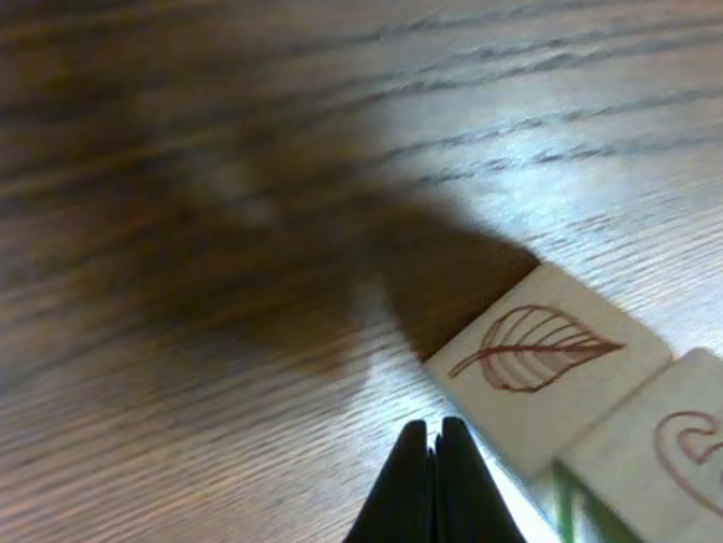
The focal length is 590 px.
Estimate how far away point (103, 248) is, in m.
0.067
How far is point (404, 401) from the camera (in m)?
0.107
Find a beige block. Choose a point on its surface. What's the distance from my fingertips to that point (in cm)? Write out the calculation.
Where the fingertips would meet: pixel (433, 451), depth ≈ 9.5 cm
Beige block: pixel (552, 356), depth ≈ 9.4 cm
Ahead = object depth - fingertip depth = 9.4 - 9.5 = -0.1 cm
Right of the fingertips ≈ 1.9 cm
Down from the fingertips ≈ -1.6 cm
Total distance = √(ahead² + right² + down²) = √((-0.1)² + 1.9² + (-1.6)²) = 2.5 cm
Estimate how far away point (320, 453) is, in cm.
10.1
